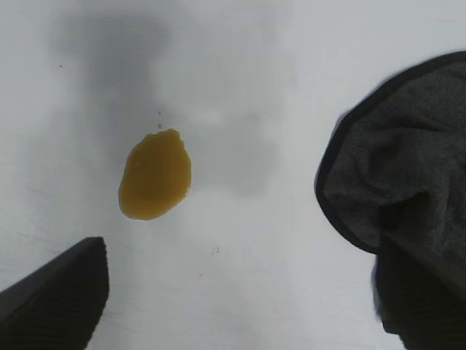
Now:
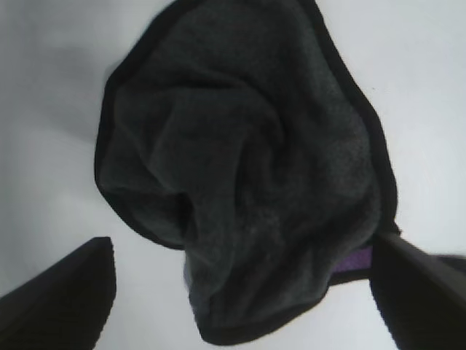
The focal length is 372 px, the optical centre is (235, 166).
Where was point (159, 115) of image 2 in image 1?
[384, 145]
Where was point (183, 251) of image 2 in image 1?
[375, 255]
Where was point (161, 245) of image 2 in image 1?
[359, 248]
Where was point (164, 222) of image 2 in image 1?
[369, 228]
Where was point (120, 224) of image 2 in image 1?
[326, 227]
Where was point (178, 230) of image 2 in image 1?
[380, 236]
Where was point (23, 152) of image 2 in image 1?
[264, 163]
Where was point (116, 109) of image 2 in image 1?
[346, 139]
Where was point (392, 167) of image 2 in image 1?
out of view
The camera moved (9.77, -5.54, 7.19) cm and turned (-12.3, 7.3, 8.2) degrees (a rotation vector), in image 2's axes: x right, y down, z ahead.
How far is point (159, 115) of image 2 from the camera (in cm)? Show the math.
Same point in image 1: (384, 145)
Lens distortion: small
With the camera's turn undone = (384, 145) rotated by (12.3, -7.3, -8.2) degrees = (326, 47)
Disparity in x = 326 - 159 = 167 px
Pixels from centre = 326 - 235 = 91 px
Depth = (focal length * move right - pixels from centre * move ahead) / disparity = (372 * 9.77 - 91 * 7.19) / 167 = (3634.44 - 654.29) / 167 = 2980.15 / 167 = 17.8 cm
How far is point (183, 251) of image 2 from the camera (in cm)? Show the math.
Same point in image 1: (375, 255)
Lens distortion: small
With the camera's turn undone = (375, 255) rotated by (12.3, -7.3, -8.2) degrees = (326, 156)
Disparity in x = 326 - 183 = 143 px
Pixels from centre = 326 - 235 = 91 px
Depth = (focal length * move right - pixels from centre * move ahead) / disparity = (372 * 9.77 - 91 * 7.19) / 143 = (3634.44 - 654.29) / 143 = 2980.15 / 143 = 20.8 cm
